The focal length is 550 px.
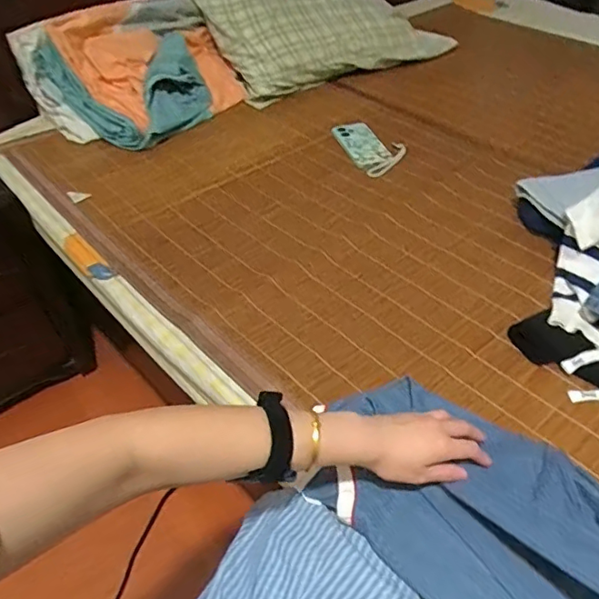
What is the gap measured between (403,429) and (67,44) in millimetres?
1001

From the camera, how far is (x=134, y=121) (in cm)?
113.6

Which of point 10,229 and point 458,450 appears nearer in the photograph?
point 458,450

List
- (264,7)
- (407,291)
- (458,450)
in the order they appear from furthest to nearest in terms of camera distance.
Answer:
(264,7) > (407,291) > (458,450)

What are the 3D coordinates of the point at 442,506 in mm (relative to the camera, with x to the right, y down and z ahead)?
(142, 207, 534)

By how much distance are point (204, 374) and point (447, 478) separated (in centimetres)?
34.3

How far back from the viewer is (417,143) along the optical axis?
1.110m

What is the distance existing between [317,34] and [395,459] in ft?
3.645

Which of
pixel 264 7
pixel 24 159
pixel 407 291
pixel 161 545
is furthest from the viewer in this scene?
pixel 264 7

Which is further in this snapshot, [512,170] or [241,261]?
[512,170]

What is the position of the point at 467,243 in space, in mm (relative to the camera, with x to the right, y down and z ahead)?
(271, -90, 875)

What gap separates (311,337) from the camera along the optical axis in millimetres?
733

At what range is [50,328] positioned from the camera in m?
1.122

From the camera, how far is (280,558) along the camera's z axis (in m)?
0.532

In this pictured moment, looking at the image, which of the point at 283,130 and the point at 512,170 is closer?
the point at 512,170

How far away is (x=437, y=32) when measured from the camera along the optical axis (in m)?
1.528

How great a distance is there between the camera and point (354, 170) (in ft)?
3.448

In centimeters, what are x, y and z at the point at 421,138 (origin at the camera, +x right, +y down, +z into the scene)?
(24.8, -32.7, 111.9)

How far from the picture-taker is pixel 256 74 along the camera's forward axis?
4.088 ft

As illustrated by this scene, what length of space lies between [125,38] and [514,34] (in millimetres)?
993

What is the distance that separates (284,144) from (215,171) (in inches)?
6.58

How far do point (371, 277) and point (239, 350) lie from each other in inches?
9.25

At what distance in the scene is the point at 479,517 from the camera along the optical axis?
0.517 meters
